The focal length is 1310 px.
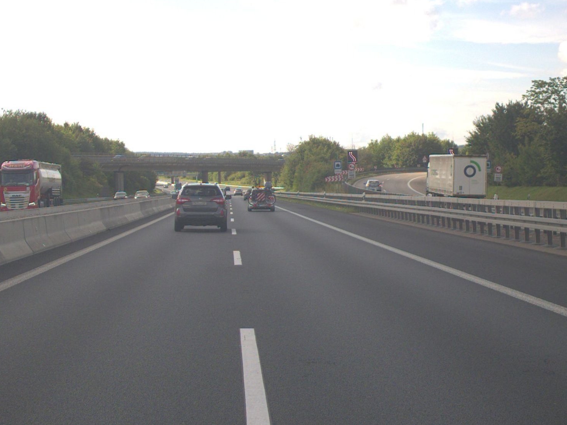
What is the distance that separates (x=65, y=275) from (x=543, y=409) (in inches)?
562

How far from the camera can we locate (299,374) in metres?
10.7

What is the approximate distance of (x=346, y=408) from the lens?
9082mm

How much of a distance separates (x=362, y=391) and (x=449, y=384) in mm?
821

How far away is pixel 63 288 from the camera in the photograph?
19.3m

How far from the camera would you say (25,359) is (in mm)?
11484

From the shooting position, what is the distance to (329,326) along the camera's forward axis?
568 inches

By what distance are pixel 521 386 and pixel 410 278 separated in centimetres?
1172

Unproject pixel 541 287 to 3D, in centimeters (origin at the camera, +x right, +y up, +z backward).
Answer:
(388, -113, -1983)

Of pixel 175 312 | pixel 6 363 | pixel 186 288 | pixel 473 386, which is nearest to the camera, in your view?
pixel 473 386

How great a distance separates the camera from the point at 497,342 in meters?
13.0

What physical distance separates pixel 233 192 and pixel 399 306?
91.1ft

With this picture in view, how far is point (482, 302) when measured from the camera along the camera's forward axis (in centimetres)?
1742

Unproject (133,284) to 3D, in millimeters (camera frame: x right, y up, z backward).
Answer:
(-2326, -1101, -20296)

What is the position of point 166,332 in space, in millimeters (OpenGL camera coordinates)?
(-1221, -1249, -13713)

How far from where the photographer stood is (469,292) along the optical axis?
19050mm

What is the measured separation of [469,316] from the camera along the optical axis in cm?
1554

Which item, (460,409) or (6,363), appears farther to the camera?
(6,363)

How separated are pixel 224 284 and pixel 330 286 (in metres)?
1.68

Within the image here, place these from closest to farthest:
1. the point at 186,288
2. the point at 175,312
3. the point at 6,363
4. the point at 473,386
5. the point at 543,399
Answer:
the point at 543,399 < the point at 473,386 < the point at 6,363 < the point at 175,312 < the point at 186,288

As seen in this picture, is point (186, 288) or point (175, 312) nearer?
point (175, 312)

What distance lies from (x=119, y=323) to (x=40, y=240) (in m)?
15.2

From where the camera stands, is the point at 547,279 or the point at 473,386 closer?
the point at 473,386
